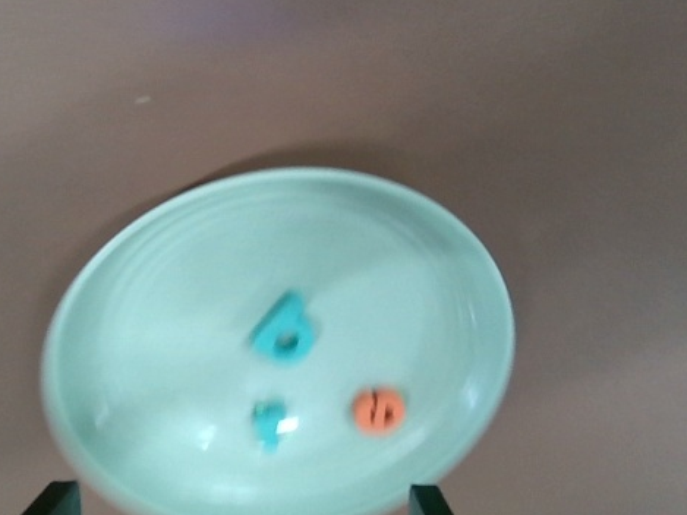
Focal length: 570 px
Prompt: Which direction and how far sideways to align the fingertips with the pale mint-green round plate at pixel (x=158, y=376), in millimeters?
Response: I'd say 46 millimeters to the left.

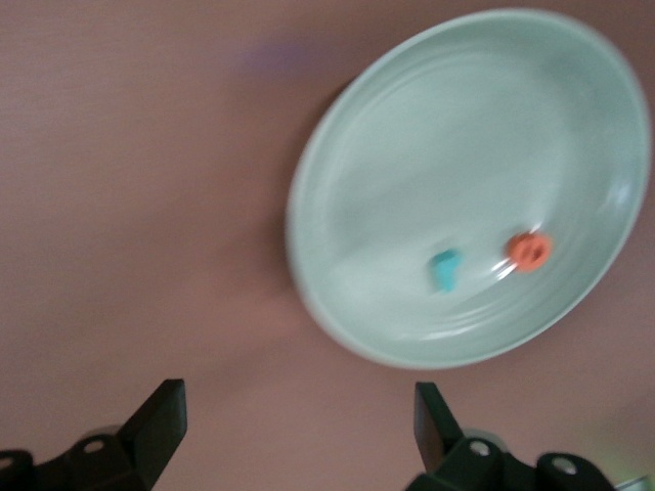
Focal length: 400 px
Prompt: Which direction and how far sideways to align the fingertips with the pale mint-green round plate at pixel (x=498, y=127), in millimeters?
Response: I'd say 102 millimeters to the right.

